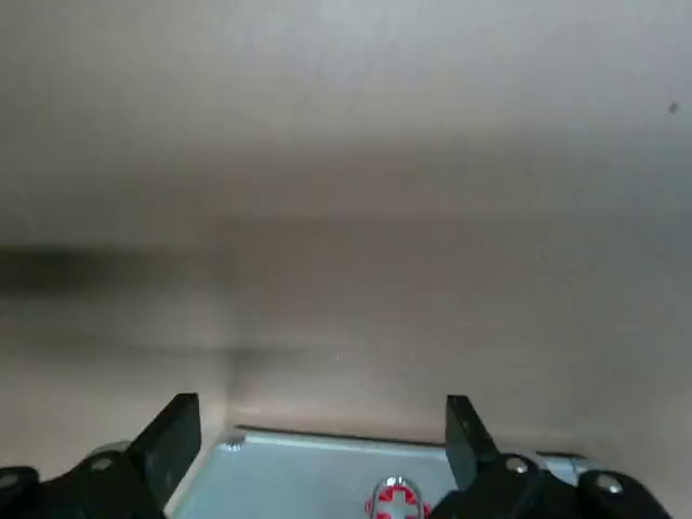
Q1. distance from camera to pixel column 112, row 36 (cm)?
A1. 21.6

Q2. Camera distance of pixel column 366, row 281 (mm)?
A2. 242

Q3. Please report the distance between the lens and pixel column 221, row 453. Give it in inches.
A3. 10.5

